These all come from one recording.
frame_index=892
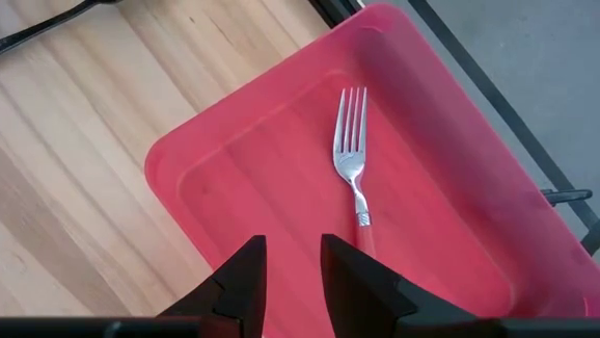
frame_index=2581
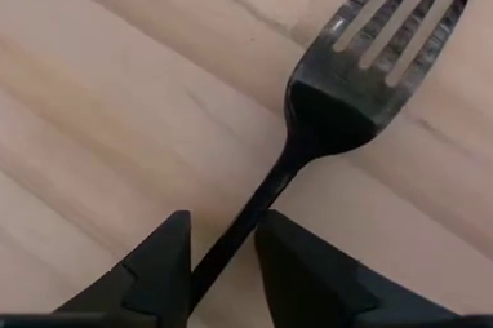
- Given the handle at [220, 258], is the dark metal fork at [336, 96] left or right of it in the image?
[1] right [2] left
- 1
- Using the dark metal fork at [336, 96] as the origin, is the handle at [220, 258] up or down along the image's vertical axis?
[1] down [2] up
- 1
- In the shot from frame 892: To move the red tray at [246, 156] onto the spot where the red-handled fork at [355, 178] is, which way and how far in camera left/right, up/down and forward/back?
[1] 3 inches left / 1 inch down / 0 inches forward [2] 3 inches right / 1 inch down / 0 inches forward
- 2
